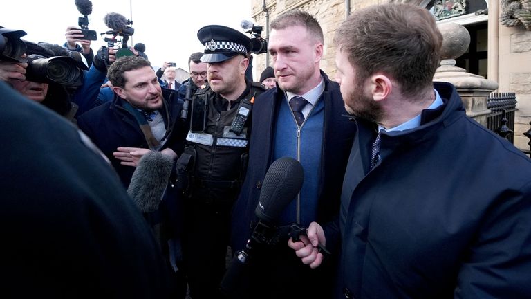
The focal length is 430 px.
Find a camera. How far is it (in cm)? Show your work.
Pixel: (57, 69)
Edges: (26, 69), (87, 69)
Size in the image = 87 - 26 = 61 px
Physical size ≈ 21.2 cm
Depth = focal length · physical size / size in the image = 430 · 21.2 / 61 = 149.4 cm
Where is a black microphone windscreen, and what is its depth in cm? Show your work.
Pixel: (279, 188)
Edges: (263, 220), (294, 159)
Size in the image = √((294 - 263)² + (220 - 159)²) = 68 px
Physical size ≈ 18.4 cm
Depth = focal length · physical size / size in the image = 430 · 18.4 / 68 = 116.4 cm
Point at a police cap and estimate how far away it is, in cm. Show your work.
Pixel: (222, 43)
Edges: (199, 40), (252, 45)
Size in the image = √((252 - 199)² + (45 - 40)²) = 53 px
Physical size ≈ 22.7 cm
Depth = focal length · physical size / size in the image = 430 · 22.7 / 53 = 184.2 cm
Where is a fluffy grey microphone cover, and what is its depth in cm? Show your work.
Pixel: (150, 180)
Edges: (140, 210), (160, 152)
Size in the image = √((160 - 140)² + (210 - 152)²) = 61 px
Physical size ≈ 20.4 cm
Depth = focal length · physical size / size in the image = 430 · 20.4 / 61 = 143.8 cm
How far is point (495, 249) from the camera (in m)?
0.85
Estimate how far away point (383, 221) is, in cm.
97.9
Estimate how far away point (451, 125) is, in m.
0.96
